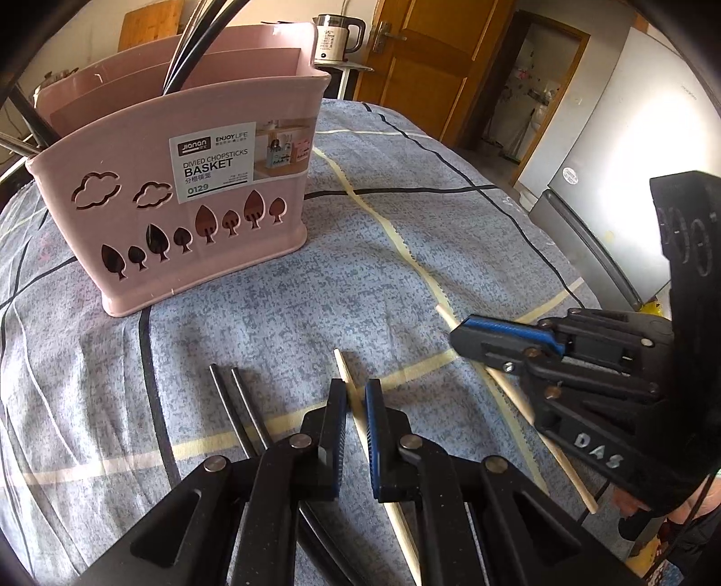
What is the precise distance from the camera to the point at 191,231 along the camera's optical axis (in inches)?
4.73

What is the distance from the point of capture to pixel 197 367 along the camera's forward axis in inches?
4.57

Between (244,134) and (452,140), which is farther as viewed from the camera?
(452,140)

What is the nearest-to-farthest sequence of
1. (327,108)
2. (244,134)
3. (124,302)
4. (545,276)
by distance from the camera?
1. (244,134)
2. (124,302)
3. (545,276)
4. (327,108)

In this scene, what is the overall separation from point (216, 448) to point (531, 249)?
305 millimetres

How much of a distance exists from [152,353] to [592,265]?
0.95m

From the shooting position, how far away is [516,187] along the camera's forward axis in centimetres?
224.2

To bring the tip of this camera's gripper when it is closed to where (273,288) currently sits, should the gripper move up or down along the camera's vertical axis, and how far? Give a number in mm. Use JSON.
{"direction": "up", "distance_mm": 50}

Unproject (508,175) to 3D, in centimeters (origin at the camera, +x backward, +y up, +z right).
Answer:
(-248.3, 157.6, 169.0)

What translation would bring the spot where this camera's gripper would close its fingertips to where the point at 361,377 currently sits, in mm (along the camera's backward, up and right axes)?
(-3, 4, 2)

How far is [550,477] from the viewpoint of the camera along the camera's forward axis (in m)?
0.12

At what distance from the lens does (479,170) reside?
225.5 cm

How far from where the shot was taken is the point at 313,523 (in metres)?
0.09

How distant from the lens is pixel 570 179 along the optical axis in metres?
0.58

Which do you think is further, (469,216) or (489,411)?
(469,216)

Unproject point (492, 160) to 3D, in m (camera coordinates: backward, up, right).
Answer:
(-2.614, 1.828, 1.598)

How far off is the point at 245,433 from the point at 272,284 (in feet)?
0.27

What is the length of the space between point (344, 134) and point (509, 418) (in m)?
0.35

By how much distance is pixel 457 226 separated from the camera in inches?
8.79

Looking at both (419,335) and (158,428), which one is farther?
(419,335)

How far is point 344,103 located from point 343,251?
1.266ft

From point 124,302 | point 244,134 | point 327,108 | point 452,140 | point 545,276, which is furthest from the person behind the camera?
point 452,140

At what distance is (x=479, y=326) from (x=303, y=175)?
0.13m

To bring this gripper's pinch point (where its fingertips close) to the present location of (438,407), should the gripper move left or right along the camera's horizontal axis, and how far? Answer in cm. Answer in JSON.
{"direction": "right", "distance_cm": 4.1}

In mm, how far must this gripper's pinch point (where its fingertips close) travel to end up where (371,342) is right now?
26

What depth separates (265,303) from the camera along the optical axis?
0.473ft

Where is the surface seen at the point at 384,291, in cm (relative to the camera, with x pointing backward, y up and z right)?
(-16.4, 1.4, 1.6)
